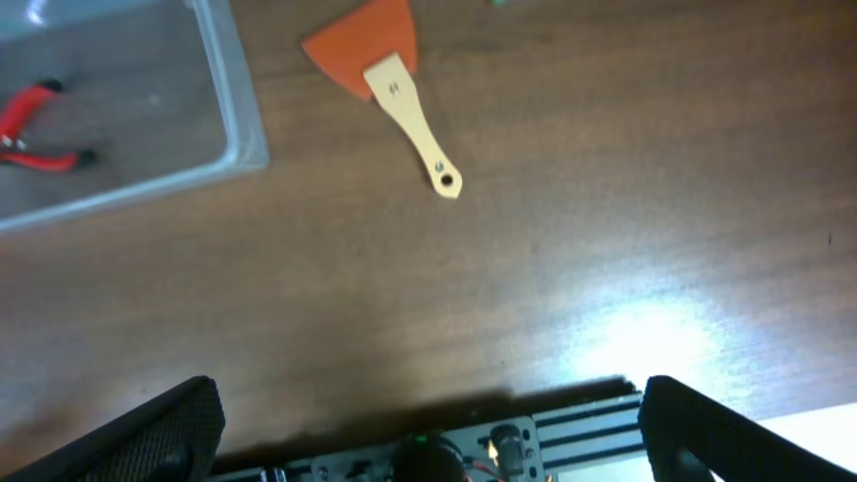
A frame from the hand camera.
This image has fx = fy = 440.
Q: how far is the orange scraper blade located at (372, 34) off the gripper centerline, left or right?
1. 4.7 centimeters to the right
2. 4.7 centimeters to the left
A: 2.
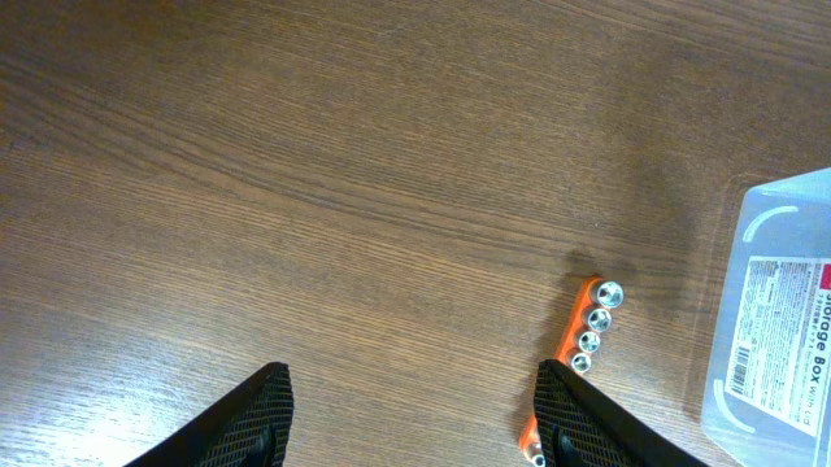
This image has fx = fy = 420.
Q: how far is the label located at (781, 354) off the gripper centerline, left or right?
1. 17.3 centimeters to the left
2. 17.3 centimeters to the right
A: 2.
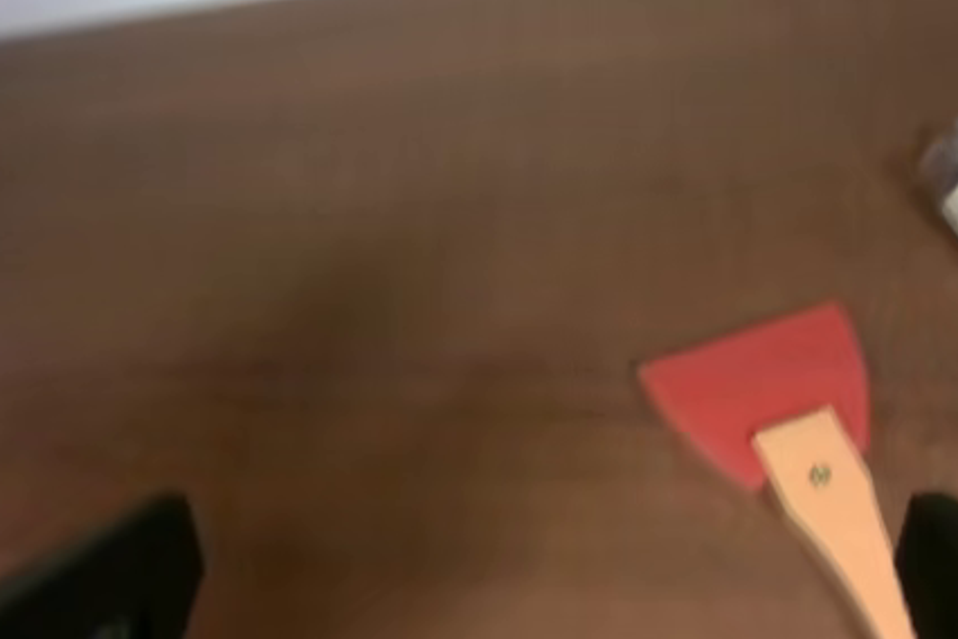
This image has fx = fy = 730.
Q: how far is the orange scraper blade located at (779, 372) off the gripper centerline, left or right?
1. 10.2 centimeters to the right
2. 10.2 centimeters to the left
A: 1.
